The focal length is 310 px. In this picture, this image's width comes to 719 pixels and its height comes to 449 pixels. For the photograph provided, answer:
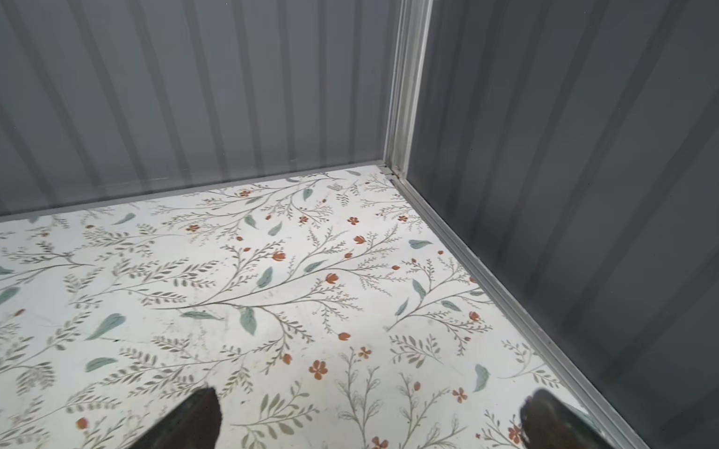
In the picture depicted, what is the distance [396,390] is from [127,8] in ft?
1.618

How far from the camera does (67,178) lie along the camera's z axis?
17.91 inches

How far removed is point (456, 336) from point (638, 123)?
23.7 cm

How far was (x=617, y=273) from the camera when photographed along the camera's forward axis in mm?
285

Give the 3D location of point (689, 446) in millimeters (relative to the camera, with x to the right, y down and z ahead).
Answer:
(281, 177, 253)

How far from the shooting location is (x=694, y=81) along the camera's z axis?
21.4cm

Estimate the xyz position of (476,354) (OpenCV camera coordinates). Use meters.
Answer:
(0.115, 0.121, 0.304)

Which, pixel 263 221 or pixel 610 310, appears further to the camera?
pixel 263 221

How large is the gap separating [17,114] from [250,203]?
11.02 inches

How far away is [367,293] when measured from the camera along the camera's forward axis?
35.6 centimetres

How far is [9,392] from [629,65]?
0.561 metres

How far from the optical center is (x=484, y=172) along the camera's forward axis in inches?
16.74

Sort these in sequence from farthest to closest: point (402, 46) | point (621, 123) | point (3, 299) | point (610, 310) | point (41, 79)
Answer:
1. point (402, 46)
2. point (41, 79)
3. point (3, 299)
4. point (610, 310)
5. point (621, 123)

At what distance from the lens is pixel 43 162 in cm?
43.4

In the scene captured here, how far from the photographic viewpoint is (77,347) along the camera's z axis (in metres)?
0.293

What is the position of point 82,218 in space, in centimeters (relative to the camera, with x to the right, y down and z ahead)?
(-36.0, -0.7, 42.5)

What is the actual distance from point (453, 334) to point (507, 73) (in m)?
0.287

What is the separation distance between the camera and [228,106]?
1.576ft

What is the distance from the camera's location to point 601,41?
265 millimetres

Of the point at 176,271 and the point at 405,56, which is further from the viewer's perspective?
the point at 405,56

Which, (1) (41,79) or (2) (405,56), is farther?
(2) (405,56)

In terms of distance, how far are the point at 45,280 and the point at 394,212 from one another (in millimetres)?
411

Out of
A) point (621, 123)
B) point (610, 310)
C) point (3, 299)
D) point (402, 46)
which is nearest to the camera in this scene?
point (621, 123)
